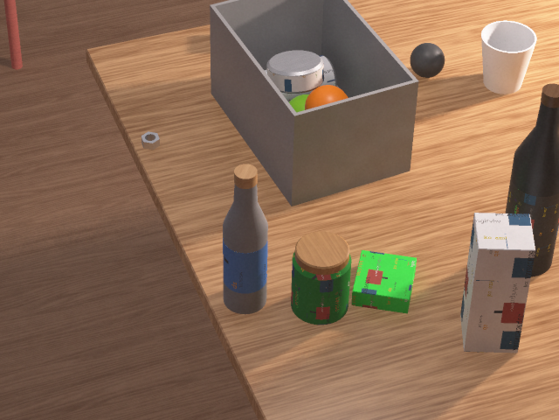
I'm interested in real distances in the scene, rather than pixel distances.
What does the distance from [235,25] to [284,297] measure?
49.4 centimetres

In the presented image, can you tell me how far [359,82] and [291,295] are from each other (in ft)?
1.495

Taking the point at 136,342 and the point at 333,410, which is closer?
the point at 333,410

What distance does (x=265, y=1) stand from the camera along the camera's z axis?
7.998ft

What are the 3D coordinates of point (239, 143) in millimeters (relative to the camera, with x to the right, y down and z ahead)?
(-61, -102, 2421)

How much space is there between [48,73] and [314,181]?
187.2 centimetres

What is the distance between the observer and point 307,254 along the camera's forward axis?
2078mm

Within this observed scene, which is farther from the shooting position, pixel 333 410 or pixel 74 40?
pixel 74 40

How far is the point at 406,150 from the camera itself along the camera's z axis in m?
2.349

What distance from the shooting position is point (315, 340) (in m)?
2.112

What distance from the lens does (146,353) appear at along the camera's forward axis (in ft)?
10.846

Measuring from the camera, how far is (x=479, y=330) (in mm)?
2073

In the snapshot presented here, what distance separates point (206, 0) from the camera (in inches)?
168.94

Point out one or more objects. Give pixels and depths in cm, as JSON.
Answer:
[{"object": "bottle", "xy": [244, 246], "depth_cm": 206.2}]

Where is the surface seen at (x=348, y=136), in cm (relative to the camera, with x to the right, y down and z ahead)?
(10.0, -10.7, 227.4)

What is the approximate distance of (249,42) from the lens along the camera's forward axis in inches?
97.48

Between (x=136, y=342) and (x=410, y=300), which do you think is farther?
(x=136, y=342)

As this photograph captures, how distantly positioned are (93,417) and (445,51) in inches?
43.24
